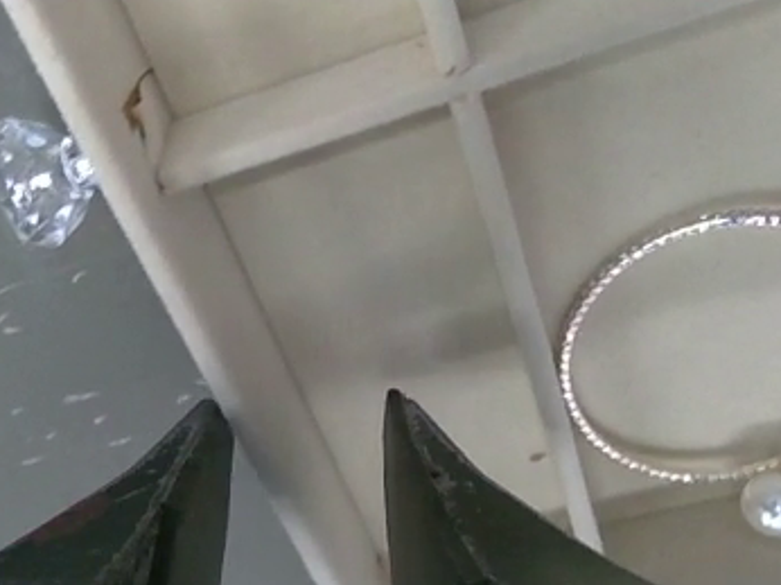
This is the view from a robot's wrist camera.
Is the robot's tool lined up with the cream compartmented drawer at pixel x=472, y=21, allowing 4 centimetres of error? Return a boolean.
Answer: False
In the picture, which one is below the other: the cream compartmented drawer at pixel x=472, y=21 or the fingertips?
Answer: The fingertips
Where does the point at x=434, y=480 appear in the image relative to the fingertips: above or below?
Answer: Below
